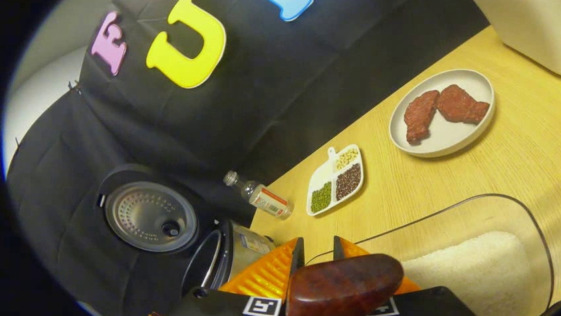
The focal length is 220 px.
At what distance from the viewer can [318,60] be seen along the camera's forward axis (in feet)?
1.666

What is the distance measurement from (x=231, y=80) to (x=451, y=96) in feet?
1.866

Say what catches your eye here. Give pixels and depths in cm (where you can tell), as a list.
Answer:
- wooden table (543, 126)
- little bottle (258, 196): 50.8 cm
- cooker (224, 250): 26.8 cm
- white chopstick holder (530, 20)

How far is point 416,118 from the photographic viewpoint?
30.3 cm

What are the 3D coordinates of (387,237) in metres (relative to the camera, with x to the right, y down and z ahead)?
(0.140, 0.127, 0.245)

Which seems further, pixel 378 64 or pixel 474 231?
pixel 378 64

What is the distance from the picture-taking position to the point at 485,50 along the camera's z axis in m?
0.249

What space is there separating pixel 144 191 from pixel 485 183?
1.668 feet

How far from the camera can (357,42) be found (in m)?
0.449

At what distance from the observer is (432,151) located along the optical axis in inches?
8.96

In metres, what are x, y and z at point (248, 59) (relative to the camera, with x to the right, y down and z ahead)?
(-0.103, -0.313, 0.544)

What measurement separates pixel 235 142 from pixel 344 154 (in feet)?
1.312

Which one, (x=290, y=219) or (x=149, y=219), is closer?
(x=149, y=219)

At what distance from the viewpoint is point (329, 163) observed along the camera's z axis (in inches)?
20.65

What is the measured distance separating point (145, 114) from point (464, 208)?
99.2cm

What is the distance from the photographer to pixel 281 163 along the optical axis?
759 millimetres

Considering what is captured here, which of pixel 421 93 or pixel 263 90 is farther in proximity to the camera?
pixel 263 90

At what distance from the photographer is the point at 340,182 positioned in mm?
424
